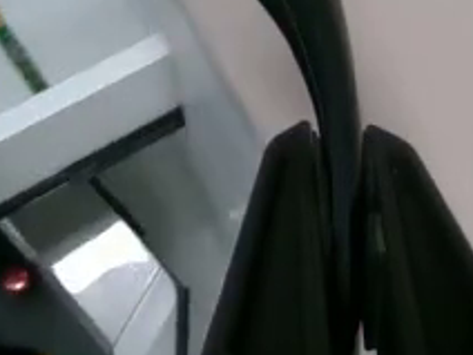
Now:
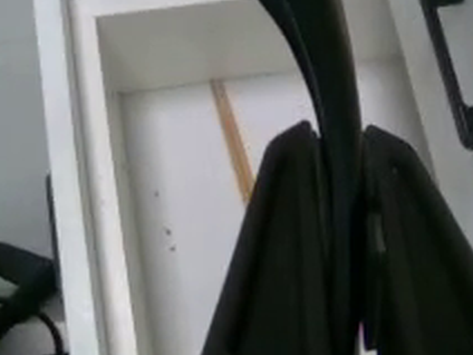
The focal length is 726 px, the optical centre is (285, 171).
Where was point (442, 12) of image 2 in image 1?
out of view
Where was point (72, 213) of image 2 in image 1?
out of view
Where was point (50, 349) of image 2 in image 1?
out of view
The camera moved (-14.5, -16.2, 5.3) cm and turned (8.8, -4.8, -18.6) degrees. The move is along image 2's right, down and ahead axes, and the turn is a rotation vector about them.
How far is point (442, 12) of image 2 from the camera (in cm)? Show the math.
In image 1: out of view, so can't triangulate
Estimated depth ~ 40.5 cm
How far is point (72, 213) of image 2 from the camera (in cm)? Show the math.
In image 1: out of view, so can't triangulate
Estimated depth ~ 45.0 cm
